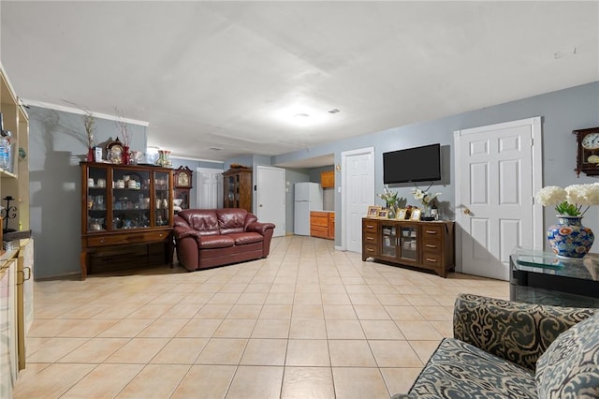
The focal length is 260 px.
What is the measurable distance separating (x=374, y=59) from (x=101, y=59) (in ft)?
8.03

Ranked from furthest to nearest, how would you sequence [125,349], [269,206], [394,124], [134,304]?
1. [269,206]
2. [394,124]
3. [134,304]
4. [125,349]

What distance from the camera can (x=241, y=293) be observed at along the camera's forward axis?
293 centimetres

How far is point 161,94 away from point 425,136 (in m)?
3.83

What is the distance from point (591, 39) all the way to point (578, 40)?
9cm

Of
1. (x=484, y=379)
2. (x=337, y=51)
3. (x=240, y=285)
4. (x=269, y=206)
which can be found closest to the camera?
(x=484, y=379)

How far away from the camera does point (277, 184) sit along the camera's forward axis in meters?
7.47

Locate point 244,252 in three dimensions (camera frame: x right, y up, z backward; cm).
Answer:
(-94, -91, -438)

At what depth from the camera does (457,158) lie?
3.76 m

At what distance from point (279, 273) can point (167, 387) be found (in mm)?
2331

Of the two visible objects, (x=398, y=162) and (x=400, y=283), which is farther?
(x=398, y=162)

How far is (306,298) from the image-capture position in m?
2.79

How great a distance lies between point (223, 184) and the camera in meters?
7.93

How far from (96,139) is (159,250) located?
194cm

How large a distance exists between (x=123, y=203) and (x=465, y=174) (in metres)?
5.10

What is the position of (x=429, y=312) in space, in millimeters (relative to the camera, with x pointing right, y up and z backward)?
(1231, -1071, -2426)

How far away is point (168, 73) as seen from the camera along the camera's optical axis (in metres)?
2.55

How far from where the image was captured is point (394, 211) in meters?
4.34

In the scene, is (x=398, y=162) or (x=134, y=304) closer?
(x=134, y=304)

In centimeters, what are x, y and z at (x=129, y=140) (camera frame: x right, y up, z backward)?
(-272, 94, -409)

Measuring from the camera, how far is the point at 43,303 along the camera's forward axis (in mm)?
2596

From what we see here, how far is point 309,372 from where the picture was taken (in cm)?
157
